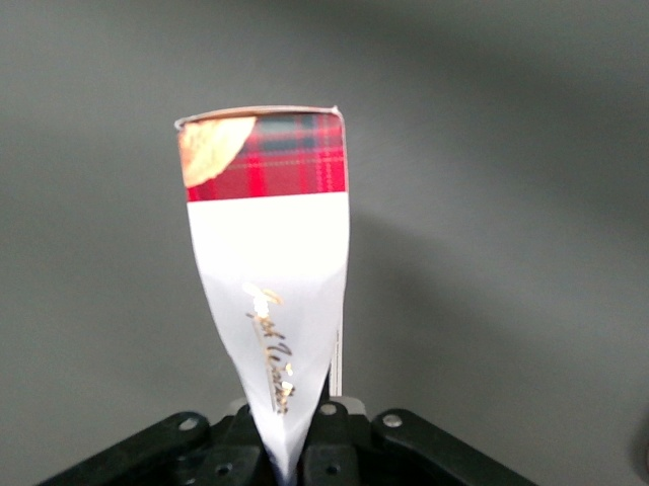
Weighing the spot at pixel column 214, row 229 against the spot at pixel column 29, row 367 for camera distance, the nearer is the spot at pixel column 214, row 229.
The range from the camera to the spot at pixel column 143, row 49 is 38 centimetres.
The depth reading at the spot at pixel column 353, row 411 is 25 centimetres.
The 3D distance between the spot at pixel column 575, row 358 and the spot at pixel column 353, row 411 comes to 22 centimetres.
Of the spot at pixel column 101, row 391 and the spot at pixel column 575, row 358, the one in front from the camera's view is the spot at pixel column 575, row 358.
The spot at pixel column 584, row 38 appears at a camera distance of 32 centimetres.
